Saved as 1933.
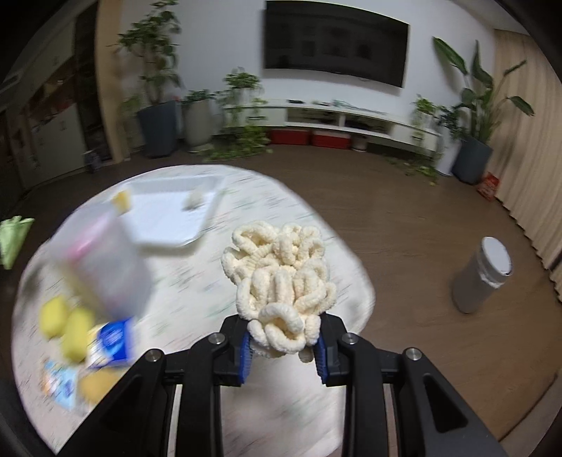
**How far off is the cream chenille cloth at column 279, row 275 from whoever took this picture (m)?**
0.105

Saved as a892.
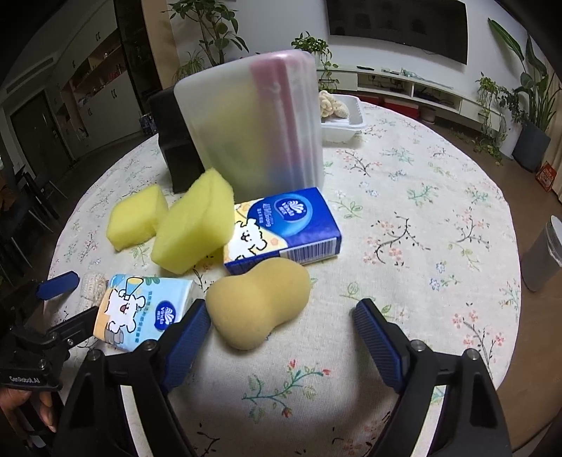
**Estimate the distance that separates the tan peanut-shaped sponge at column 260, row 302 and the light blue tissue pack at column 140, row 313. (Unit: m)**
0.075

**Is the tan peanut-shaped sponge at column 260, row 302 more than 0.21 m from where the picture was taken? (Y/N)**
N.

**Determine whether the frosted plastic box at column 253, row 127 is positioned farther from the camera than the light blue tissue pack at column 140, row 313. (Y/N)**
Y.

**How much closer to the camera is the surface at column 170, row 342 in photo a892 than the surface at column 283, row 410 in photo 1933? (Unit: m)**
0.082

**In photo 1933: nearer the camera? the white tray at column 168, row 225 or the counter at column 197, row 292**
counter

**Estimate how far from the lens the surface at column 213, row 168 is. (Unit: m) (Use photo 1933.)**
0.490

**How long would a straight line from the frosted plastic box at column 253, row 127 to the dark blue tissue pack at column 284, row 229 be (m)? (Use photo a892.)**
0.071

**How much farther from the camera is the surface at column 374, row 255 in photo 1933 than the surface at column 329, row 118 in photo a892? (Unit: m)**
0.624

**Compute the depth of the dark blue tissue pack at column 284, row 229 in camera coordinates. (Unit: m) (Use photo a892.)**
0.131

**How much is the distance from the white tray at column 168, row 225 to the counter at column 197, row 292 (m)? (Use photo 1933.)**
0.156

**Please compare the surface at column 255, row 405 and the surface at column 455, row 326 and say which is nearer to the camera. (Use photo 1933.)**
surface at column 255, row 405

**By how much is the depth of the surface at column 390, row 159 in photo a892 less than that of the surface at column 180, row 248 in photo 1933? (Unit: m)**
0.079

